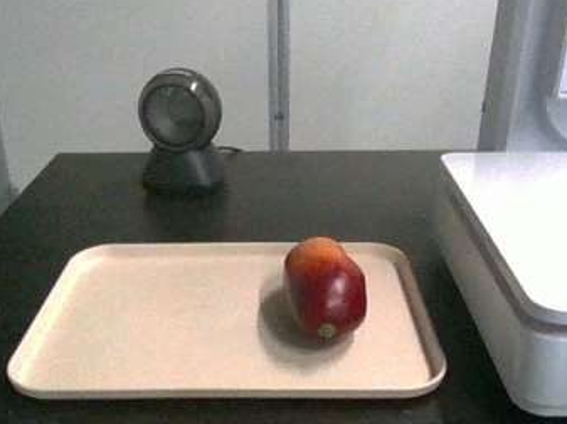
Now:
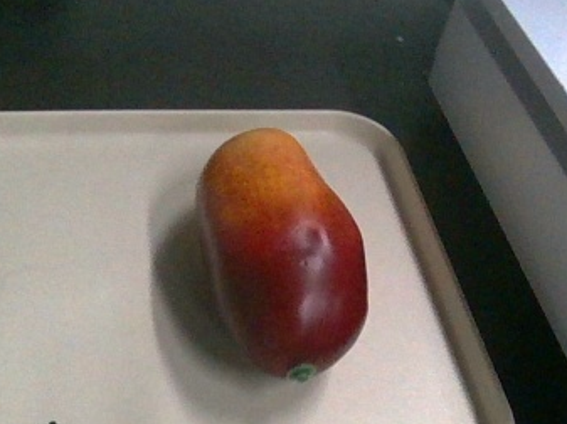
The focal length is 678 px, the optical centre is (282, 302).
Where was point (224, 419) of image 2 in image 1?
[289, 363]
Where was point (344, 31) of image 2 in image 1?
[387, 211]
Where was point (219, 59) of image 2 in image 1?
[308, 225]
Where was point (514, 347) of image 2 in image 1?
[459, 344]
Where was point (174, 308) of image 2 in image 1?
[269, 322]
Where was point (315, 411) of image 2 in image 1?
[338, 363]
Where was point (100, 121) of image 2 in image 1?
[237, 249]
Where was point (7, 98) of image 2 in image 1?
[188, 242]
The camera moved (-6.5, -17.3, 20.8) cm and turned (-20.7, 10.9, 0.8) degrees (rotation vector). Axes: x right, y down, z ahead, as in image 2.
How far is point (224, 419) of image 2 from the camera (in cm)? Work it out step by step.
Match in image 1: (289, 363)
Lens distortion: small
Corrected for the turn = (289, 363) rotated by (20.7, -10.9, -0.8) degrees = (154, 112)
Parallax in y = 112 − 419 = -307 px
Pixels from centre = 112 − 302 = -190 px
Depth = (focal length × move down − pixels from centre × move ahead) ÷ parallax = (678 × (-17.3) − (-190) × 20.8) ÷ (-307) = (-11729.4 − (-3952)) ÷ (-307) = -7777.4 ÷ (-307) = 25.3 cm
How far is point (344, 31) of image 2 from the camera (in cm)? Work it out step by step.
Match in image 1: (387, 211)
Lens distortion: small
Corrected for the turn = (387, 211) rotated by (20.7, -10.9, -0.8) degrees = (257, -62)
Parallax in y = -62 − 31 = -93 px
Pixels from centre = -62 − 302 = -364 px
Depth = (focal length × move down − pixels from centre × move ahead) ÷ parallax = (678 × (-17.3) − (-364) × 20.8) ÷ (-93) = (-11729.4 − (-7571.2)) ÷ (-93) = -4158.2 ÷ (-93) = 44.7 cm
